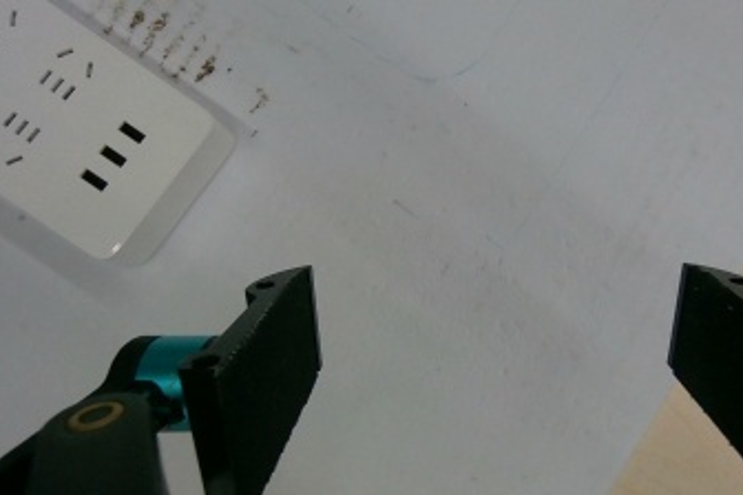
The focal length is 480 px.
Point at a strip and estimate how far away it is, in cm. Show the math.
Location: (76, 122)
Opposite edges: (18, 209), (121, 49)
Size in pixels = √((121 − 18)² + (209 − 49)²) = 190 px
Actual size ≈ 8.8 cm
Distance = focal length × actual size / size in pixels = 480 × 8.8 / 190 = 22.2 cm
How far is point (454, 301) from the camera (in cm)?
26.2
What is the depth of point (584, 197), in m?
0.274
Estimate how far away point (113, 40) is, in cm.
25.5
